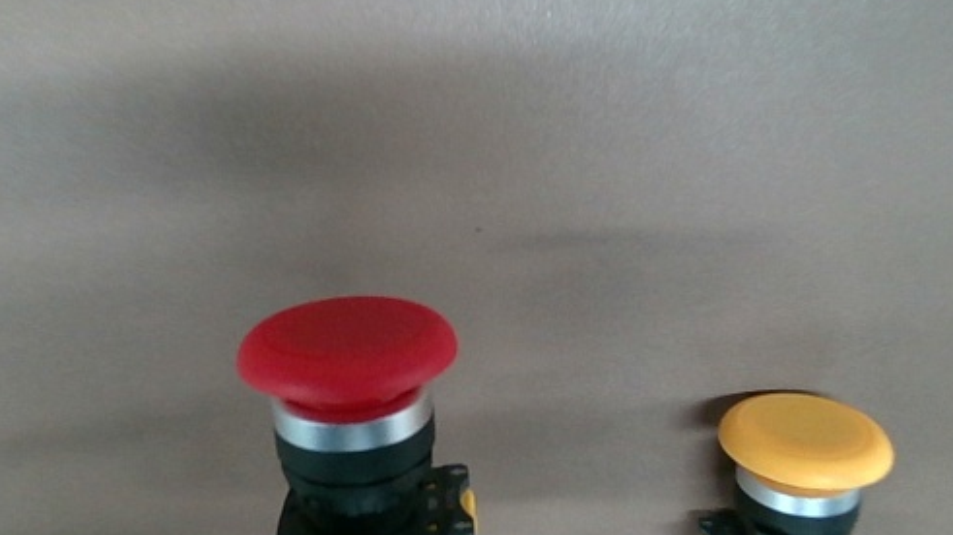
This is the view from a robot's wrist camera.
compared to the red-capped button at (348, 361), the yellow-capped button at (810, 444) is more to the right in this shot.
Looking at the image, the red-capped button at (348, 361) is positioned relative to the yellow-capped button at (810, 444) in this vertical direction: up.
